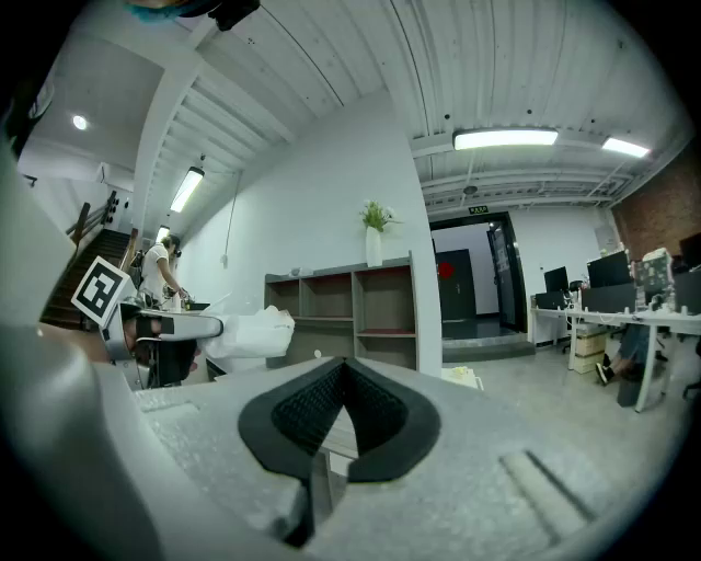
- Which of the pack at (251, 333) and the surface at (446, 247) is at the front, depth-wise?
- the pack at (251, 333)
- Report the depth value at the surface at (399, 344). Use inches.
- 27.4 inches
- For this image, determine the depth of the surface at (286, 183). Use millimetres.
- 1242 millimetres
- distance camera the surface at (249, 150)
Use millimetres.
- 1622 millimetres
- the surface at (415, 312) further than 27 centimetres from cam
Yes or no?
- yes
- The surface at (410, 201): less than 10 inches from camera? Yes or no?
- no
